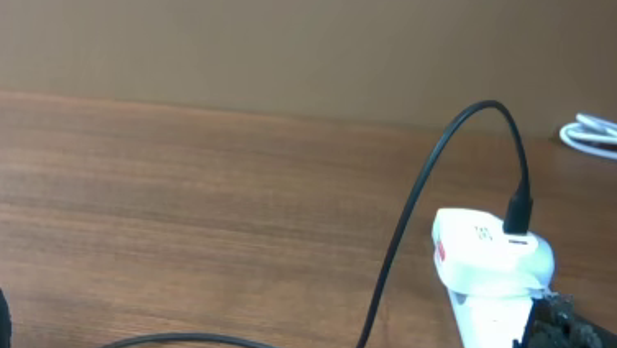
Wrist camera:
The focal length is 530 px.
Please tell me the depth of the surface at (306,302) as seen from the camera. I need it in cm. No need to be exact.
It's about 37 centimeters away.

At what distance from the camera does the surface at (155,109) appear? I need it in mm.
Close to 620 millimeters.

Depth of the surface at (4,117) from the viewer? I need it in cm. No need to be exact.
Maybe 56 centimeters.

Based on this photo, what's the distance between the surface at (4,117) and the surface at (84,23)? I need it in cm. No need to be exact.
Approximately 14 centimeters.

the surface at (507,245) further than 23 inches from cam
No.

